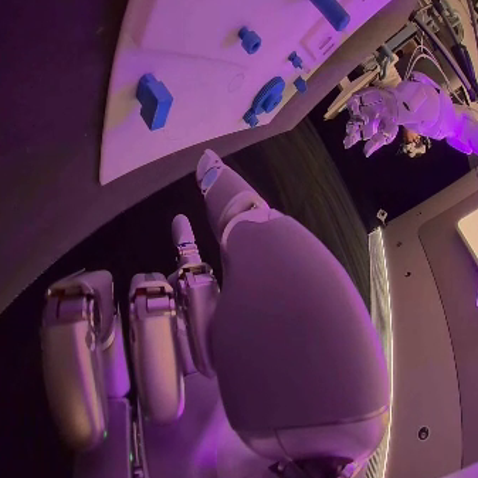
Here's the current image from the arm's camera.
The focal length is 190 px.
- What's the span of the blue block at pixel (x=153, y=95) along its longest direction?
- 3.0 centimeters
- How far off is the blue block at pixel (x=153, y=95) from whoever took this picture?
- 9.3 centimeters
